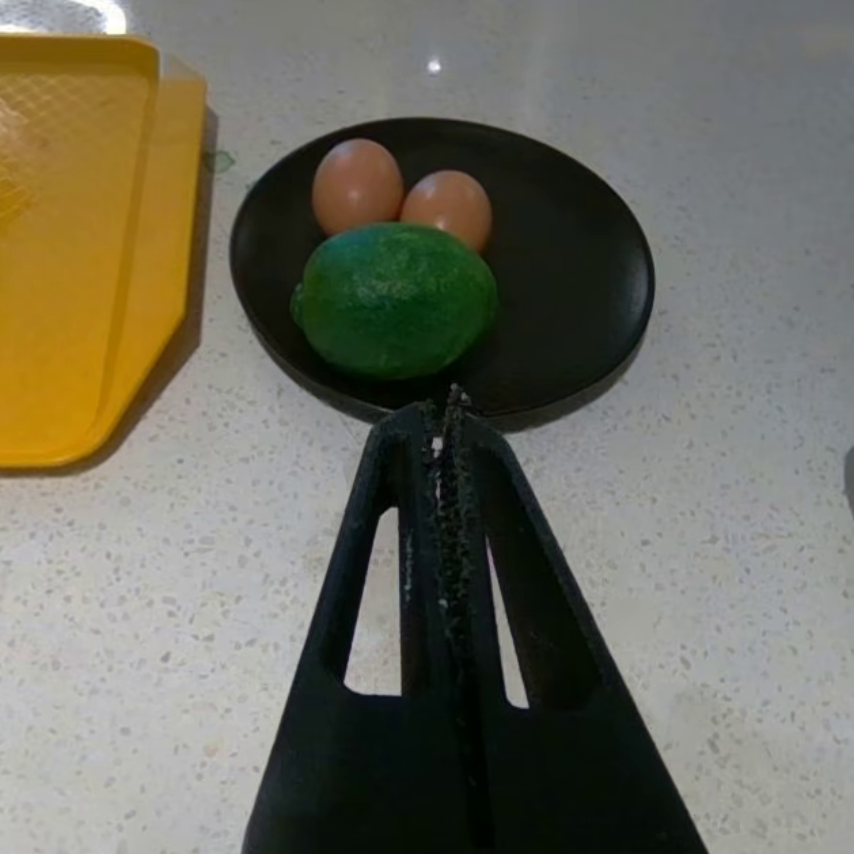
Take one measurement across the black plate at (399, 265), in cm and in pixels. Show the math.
Actual size ≈ 19.9 cm
Opposite edges: (231, 262), (651, 271)
Size in pixels = √((651 − 231)² + (271 − 262)²) = 420 px
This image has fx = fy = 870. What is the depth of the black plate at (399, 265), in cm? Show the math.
Distance from the camera = focal length × actual size ÷ size in pixels = 870 × 19.9 ÷ 420 = 41.2 cm
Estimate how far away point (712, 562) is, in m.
0.357
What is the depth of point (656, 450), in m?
0.385
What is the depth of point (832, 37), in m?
0.564
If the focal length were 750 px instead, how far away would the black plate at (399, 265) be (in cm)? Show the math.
Distance from the camera = focal length × actual size ÷ size in pixels = 750 × 19.9 ÷ 420 = 35.5 cm
